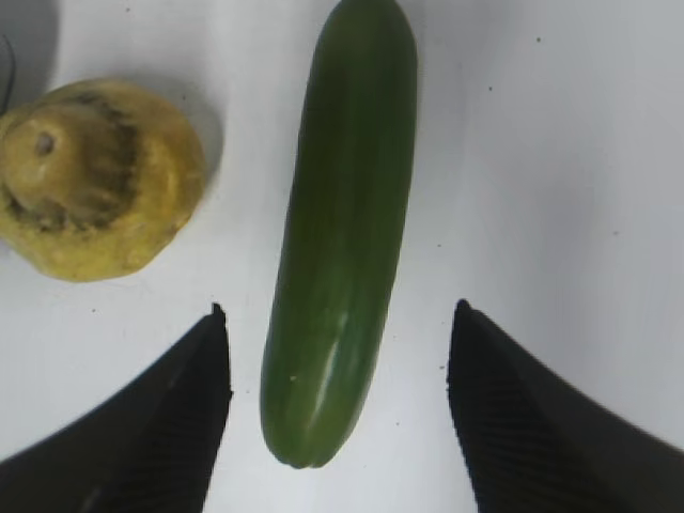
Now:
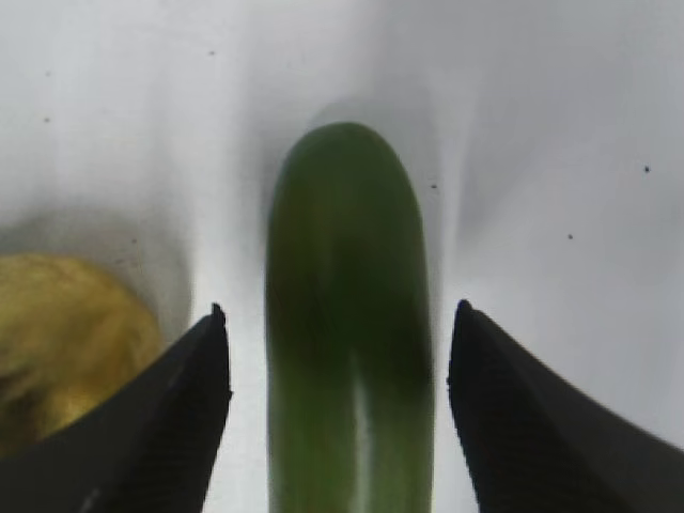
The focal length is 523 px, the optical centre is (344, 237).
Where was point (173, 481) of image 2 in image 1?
on the gripper
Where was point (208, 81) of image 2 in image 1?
out of view
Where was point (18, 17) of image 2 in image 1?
out of view
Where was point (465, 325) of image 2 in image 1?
on the gripper
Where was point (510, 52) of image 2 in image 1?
out of view
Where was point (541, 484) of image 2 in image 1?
on the gripper
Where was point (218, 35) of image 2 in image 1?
out of view
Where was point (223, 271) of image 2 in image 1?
[248, 120]
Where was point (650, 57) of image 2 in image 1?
out of view
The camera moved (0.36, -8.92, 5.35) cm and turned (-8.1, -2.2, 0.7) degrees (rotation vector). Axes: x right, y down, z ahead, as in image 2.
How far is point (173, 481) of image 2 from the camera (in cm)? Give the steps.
Same point in image 1: it moves with the camera, so can't triangulate
Estimated depth ~ 8.4 cm
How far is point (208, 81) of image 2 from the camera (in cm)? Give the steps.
Same point in image 1: out of view, so can't triangulate
Estimated depth ~ 14.6 cm
